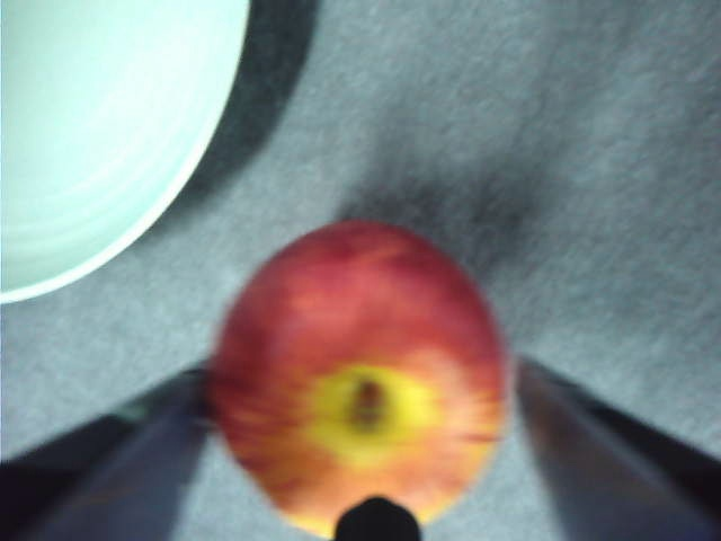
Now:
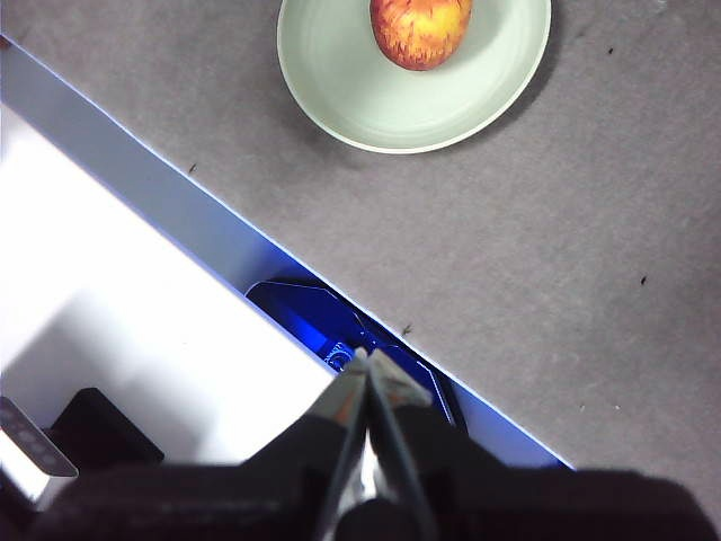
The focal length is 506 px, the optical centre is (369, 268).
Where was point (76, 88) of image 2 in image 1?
out of view
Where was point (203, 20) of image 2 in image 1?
out of view
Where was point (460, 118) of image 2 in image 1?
[135, 174]
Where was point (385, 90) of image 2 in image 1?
out of view
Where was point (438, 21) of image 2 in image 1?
out of view
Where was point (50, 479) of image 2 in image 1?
out of view
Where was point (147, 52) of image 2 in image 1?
out of view
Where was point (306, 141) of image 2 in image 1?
out of view
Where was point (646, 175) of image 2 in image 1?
[562, 247]
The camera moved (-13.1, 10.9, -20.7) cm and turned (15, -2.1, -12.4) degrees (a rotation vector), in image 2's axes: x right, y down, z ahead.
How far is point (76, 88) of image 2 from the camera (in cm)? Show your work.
Same point in image 1: out of view, so can't triangulate
Estimated depth: about 45.0 cm
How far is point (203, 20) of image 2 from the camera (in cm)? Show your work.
Same point in image 1: out of view, so can't triangulate
Estimated depth: about 43.4 cm
